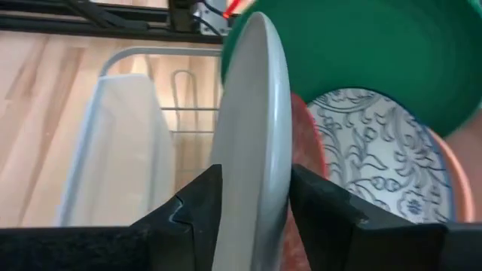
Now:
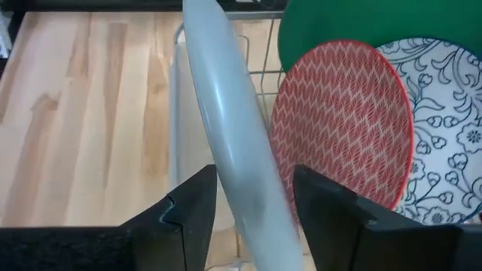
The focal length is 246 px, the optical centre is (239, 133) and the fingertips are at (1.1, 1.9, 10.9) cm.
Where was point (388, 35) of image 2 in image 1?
[335, 81]
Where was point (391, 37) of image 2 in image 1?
[338, 84]
